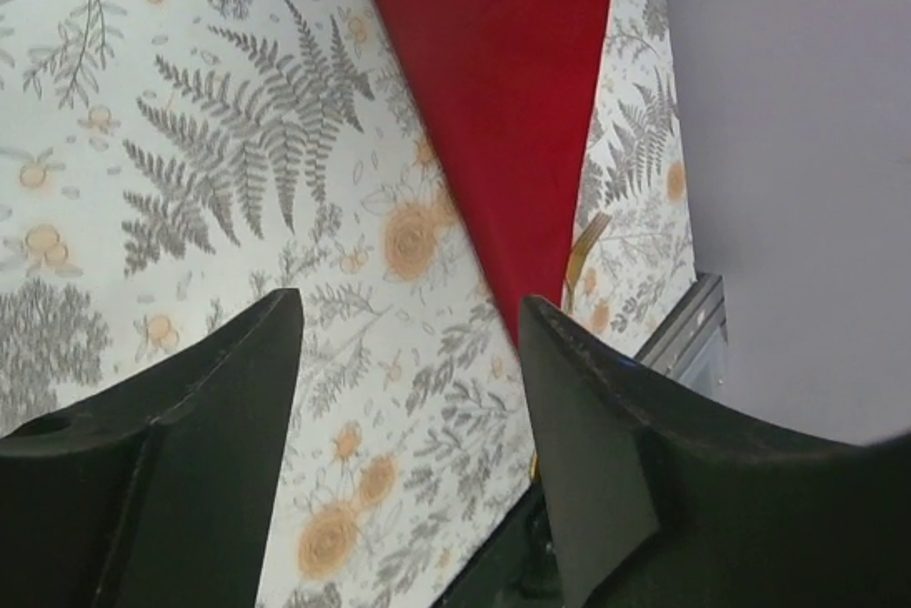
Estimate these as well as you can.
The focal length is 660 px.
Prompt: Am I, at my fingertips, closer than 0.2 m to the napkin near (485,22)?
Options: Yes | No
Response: No

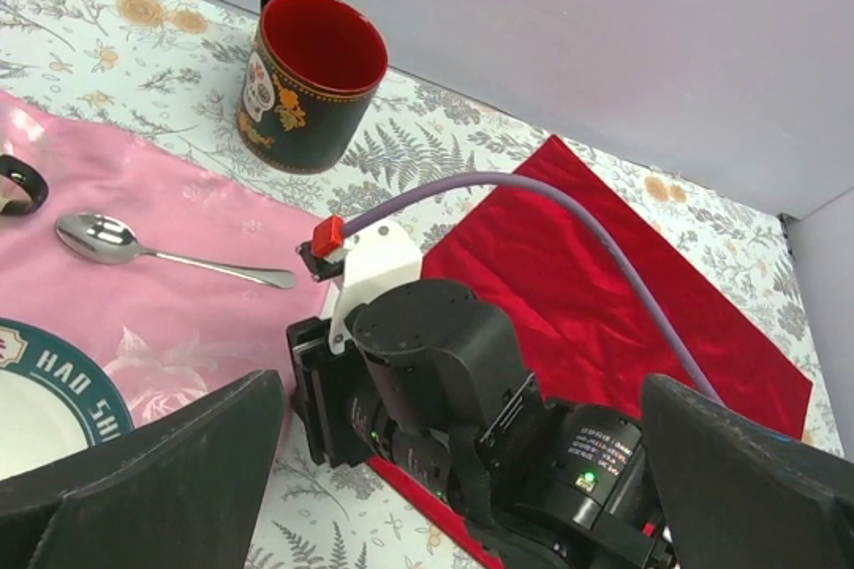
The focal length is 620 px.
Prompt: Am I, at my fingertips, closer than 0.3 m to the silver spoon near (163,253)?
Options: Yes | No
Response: No

